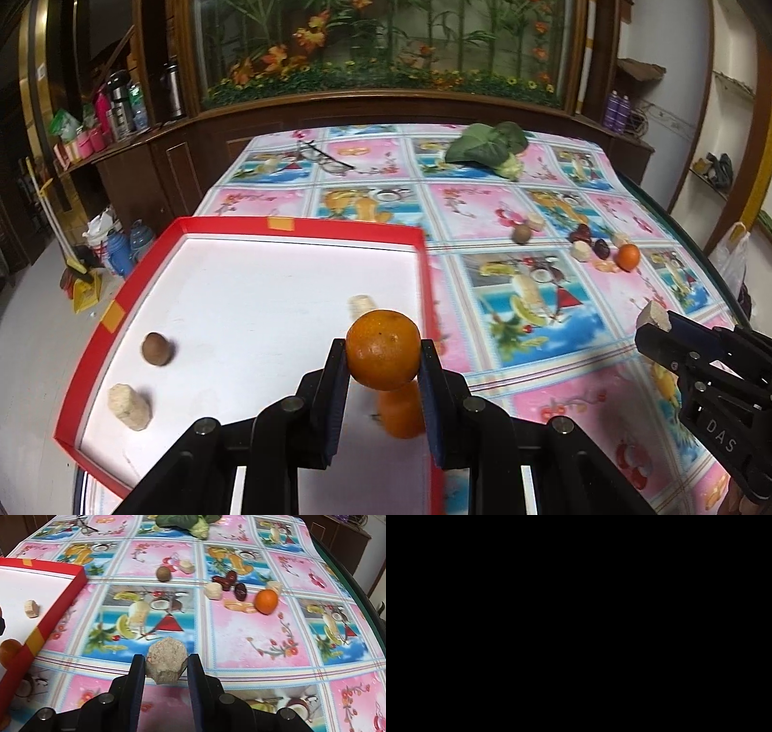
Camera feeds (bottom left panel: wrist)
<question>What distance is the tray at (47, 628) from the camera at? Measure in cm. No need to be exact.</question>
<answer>The distance between the lens and the tray at (47, 628) is 21 centimetres.</answer>
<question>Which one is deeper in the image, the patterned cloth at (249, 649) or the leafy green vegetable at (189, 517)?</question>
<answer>Looking at the leafy green vegetable at (189, 517) and the patterned cloth at (249, 649), the one further back is the leafy green vegetable.</answer>
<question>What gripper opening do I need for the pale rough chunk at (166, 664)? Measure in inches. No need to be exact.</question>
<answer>The width of the pale rough chunk at (166, 664) is 1 inch.</answer>
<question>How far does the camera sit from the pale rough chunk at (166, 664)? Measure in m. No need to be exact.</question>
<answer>Along the camera's viewing axis, the pale rough chunk at (166, 664) is 0.12 metres out.</answer>
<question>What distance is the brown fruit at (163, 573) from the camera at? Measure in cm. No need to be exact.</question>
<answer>Measured from the camera, the brown fruit at (163, 573) is 28 centimetres away.</answer>
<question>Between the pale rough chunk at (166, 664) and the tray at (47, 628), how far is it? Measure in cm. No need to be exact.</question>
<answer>The tray at (47, 628) and the pale rough chunk at (166, 664) are 17 centimetres apart.</answer>
